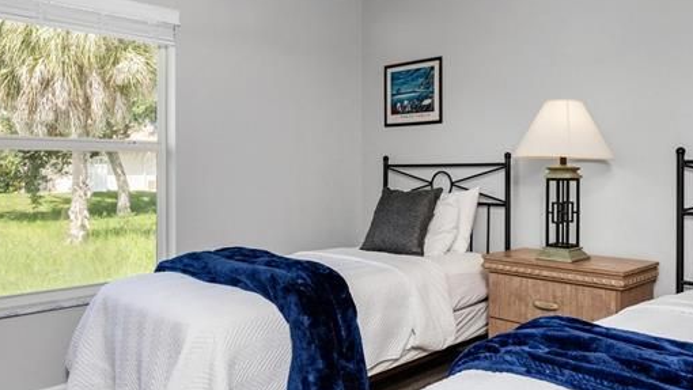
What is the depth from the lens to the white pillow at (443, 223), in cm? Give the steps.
Edge pixels: (451, 192), (436, 255)
Actual size across the line of sight ≈ 39.2 cm
Size in the image = √((451 − 436)² + (255 − 192)²) = 65 px
Focal length ≈ 630 px
Depth = focal length × actual size / size in the image = 630 × 39.2 / 65 = 379.9 cm
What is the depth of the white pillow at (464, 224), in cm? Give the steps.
Edge pixels: (468, 189), (460, 253)
Actual size across the line of sight ≈ 39.7 cm
Size in the image = √((468 − 460)² + (253 − 189)²) = 64 px
Depth = focal length × actual size / size in the image = 630 × 39.7 / 64 = 390.8 cm
